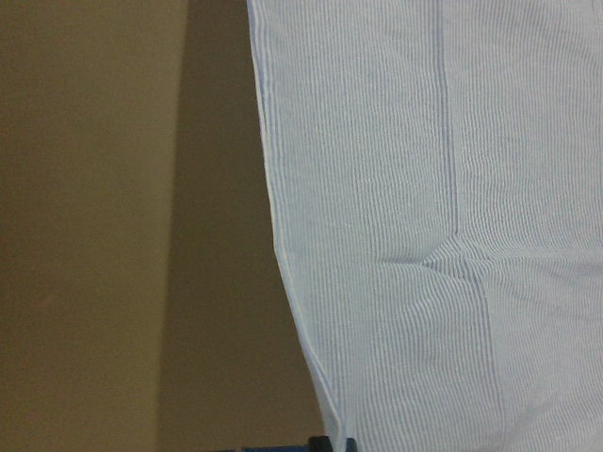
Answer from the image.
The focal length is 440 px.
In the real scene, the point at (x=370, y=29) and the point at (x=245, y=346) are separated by 18.9 centimetres, point to point.
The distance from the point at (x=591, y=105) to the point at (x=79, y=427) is 35.5 centimetres.
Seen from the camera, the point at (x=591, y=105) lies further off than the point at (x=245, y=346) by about 7.1 centimetres.
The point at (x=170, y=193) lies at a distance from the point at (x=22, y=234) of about 6.8 centimetres.
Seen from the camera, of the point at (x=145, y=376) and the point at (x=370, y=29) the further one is the point at (x=370, y=29).
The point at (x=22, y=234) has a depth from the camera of 19.8 centimetres.
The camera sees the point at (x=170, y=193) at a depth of 21.7 centimetres.
